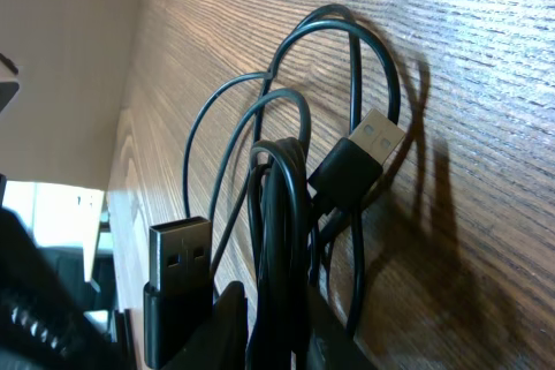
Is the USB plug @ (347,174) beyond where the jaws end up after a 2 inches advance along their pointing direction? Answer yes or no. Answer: no
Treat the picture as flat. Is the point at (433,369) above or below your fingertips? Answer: below
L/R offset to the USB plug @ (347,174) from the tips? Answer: right by 0.8 inches
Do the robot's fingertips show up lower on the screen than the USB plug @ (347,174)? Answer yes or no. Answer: yes
